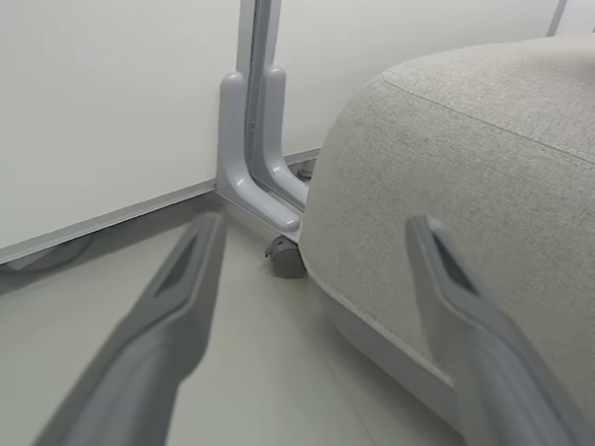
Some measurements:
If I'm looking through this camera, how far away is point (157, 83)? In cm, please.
59.5
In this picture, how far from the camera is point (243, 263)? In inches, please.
28.2
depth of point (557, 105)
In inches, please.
13.9
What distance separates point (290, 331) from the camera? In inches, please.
24.5
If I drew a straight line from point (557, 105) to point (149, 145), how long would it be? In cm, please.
48.0
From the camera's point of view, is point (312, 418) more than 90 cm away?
no
